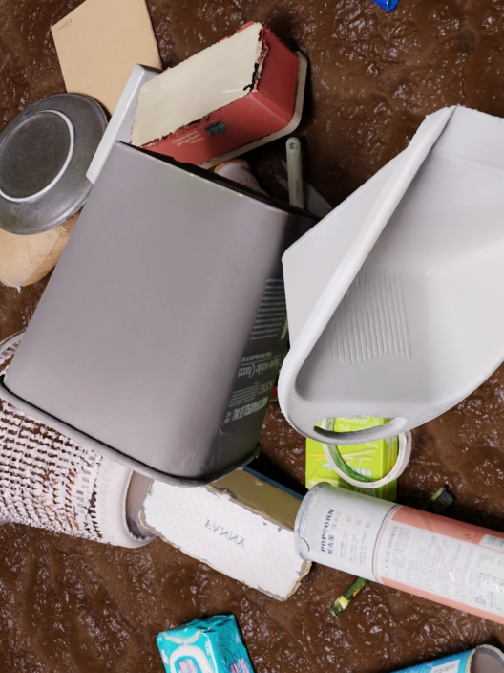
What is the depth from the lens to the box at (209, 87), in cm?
81.1
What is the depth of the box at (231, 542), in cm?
83.1
